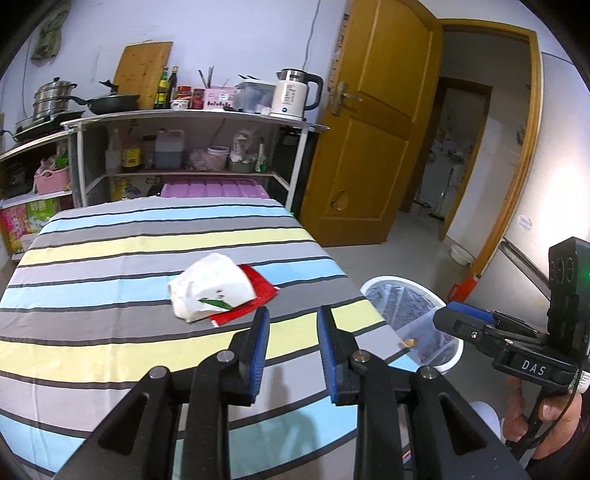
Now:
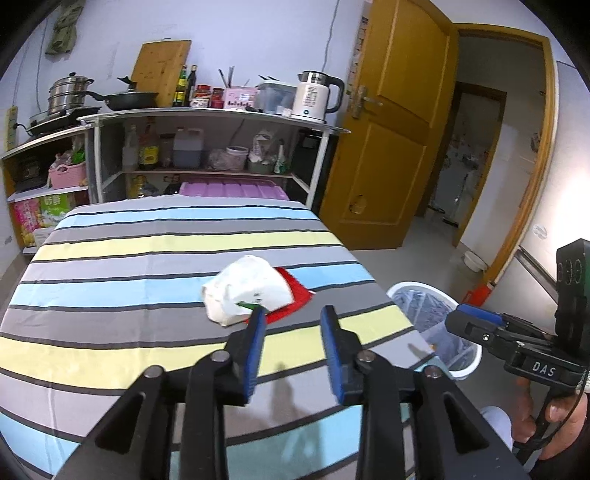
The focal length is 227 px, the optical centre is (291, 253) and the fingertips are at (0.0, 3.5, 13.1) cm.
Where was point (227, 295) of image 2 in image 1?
[190, 292]
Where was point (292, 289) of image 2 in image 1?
[256, 285]
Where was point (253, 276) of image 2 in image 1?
[216, 274]
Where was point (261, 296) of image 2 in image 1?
[224, 292]
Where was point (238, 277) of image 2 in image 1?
[201, 274]
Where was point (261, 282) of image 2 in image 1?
[223, 279]
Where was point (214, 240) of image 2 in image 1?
[186, 240]
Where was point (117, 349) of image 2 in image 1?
[93, 345]
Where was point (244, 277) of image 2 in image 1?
[206, 275]
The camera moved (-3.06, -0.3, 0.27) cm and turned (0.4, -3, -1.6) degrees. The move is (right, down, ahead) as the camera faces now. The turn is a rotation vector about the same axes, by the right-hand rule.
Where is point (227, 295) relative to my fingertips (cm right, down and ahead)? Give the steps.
Same point in image 1: (190, 292)
Lens distortion: too large to triangulate
Depth by eye ≈ 22.0 cm
Right of the camera ≈ -6.4 cm
Down from the camera ≈ 4.3 cm
Offset = (right, down, depth) - fingertips = (-6.4, 4.3, 22.0) - (0.0, 3.5, 13.1) = (-6.4, 0.8, 8.9) cm
Is that point where the fingertips would close? no
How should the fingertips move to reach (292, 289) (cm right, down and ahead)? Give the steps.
Same point in image 1: (256, 285)
Lens distortion: small
Without the rotation = (256, 285) rotated by (-0.4, 3, 1.6) degrees = (267, 286)
Shift in x = 267 - 292 = -25 px
Pixels from centre = 267 - 291 = -24 px
Depth = (focal length × move right - pixels from centre × move ahead) / shift = (227 × (-3.06) - (-24) × 0.27) / (-25) = (-694.62 - (-6.48)) / (-25) = -688.14 / (-25) = 27.5 cm
Right of the camera = (x - centre x) × depth / focal length = (292 - 291) × 27.5 / 227 = 0.1 cm
Down from the camera = (y - centre y) × depth / focal length = (289 - 253) × 27.5 / 227 = 4.4 cm
Offset = (right, down, depth) - fingertips = (0.1, 4.4, 27.5) - (0.0, 3.5, 13.1) = (0.1, 0.9, 14.4) cm
Is that point where the fingertips would close? no
